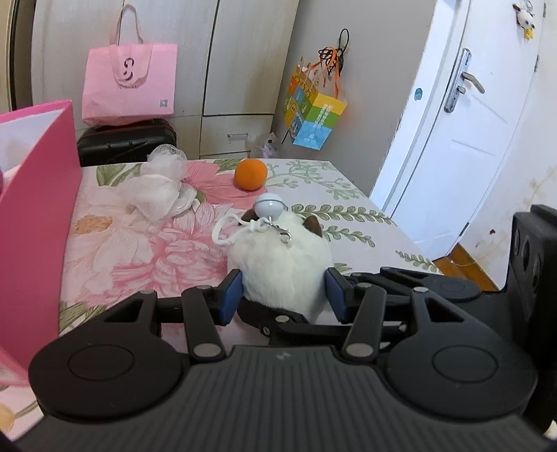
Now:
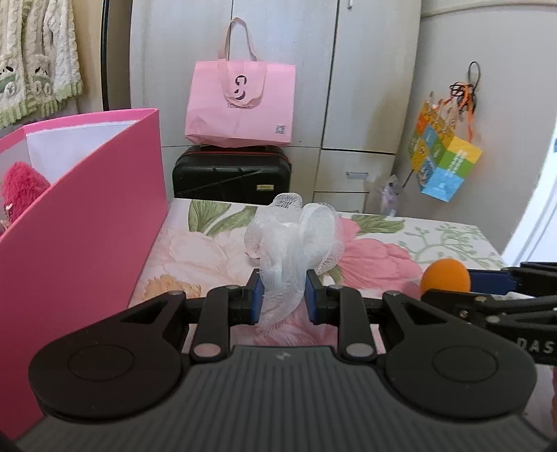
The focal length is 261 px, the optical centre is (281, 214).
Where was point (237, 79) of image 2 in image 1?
[126, 62]
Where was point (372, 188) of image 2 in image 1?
[253, 147]
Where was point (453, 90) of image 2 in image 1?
[322, 55]
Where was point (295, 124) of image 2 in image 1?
[177, 96]
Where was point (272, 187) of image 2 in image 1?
hidden
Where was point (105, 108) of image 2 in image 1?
[14, 105]
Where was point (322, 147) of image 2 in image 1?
[203, 114]
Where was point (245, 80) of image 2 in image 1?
[133, 62]
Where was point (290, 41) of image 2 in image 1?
[174, 22]
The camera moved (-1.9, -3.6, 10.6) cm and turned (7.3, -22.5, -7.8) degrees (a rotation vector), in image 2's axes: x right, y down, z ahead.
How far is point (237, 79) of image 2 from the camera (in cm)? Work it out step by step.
Match in image 1: (126, 62)
Lens distortion: too large to triangulate
Estimated depth ≈ 69.1 cm
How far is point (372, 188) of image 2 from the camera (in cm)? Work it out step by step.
Match in image 1: (253, 147)
Lens distortion: small
With the camera's turn undone = (253, 147) rotated by (-7.3, 22.5, 7.8) degrees = (364, 184)
Shift in x = 364 − 372 = -8 px, too small to triangulate
Estimated depth ≈ 106.9 cm
